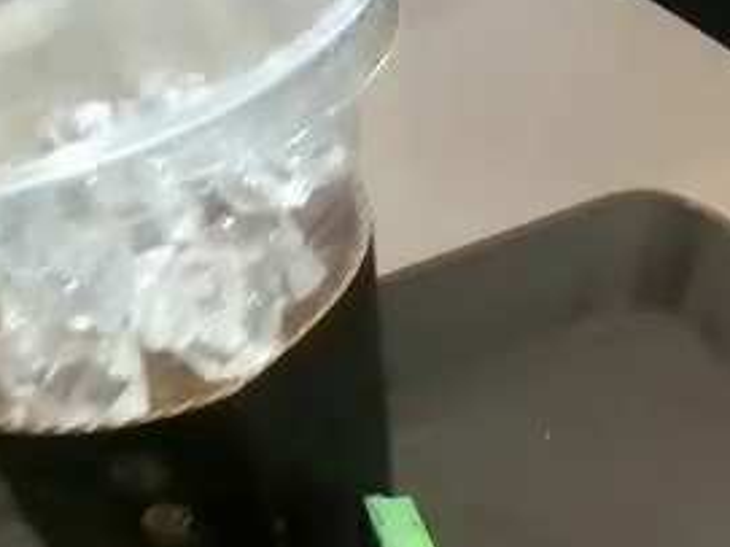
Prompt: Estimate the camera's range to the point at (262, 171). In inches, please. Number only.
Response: 4.4

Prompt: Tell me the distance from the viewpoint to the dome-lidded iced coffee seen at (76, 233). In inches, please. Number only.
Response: 4.1

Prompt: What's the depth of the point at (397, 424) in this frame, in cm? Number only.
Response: 26.0

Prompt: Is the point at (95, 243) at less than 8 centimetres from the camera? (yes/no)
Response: no

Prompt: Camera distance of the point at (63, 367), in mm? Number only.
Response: 116

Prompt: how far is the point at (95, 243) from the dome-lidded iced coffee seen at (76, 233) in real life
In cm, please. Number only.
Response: 0.3

